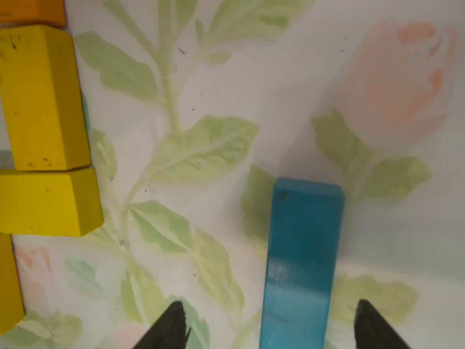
Input: Report the distance the teal block near (300, 273) lies ahead of the fingertips along the gripper's heading. Report lengths in m.
Output: Around 0.014 m to go.
Input: Do we move right or left to line up with the teal block near (300, 273)?
Output: The answer is right.
